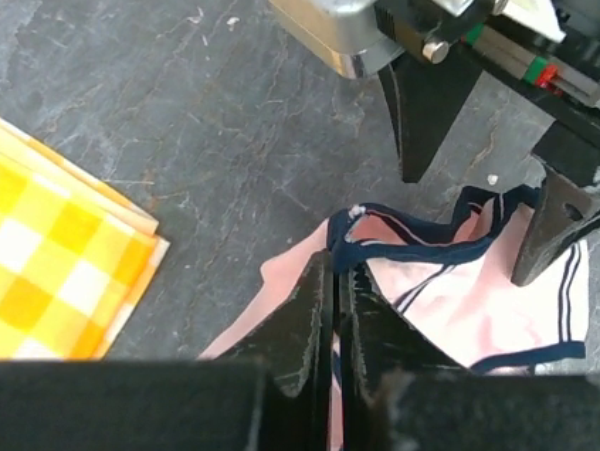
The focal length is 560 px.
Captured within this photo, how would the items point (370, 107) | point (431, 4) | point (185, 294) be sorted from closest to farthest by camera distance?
point (431, 4) → point (185, 294) → point (370, 107)

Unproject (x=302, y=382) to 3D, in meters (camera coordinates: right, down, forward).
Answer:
(0.000, 0.019, 0.069)

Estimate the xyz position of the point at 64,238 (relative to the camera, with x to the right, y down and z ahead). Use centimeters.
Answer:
(-13.8, 0.7, 34.0)

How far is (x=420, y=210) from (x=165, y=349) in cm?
17.4

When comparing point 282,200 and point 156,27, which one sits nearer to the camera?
point 282,200

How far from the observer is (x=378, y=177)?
13.85 inches

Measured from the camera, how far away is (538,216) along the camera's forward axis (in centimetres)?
20.3

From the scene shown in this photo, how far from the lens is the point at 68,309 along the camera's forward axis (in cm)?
33.0

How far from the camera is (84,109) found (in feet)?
1.19

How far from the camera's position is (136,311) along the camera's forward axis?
1.107 ft

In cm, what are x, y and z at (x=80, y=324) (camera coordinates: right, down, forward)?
(-12.4, 5.5, 32.8)

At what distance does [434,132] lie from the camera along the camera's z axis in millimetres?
268

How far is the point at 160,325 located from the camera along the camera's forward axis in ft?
1.10

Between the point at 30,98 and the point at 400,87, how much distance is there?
255 mm

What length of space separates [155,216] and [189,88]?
0.284ft

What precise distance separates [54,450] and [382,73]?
21.9cm

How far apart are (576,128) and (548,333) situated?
15.5 cm

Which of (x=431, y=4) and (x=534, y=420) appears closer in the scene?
(x=534, y=420)

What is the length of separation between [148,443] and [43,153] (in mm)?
358

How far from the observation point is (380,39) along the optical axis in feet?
0.41

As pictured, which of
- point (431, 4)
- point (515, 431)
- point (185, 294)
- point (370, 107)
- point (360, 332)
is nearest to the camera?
point (515, 431)

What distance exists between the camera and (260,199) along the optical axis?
1.148 feet

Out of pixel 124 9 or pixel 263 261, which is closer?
pixel 263 261
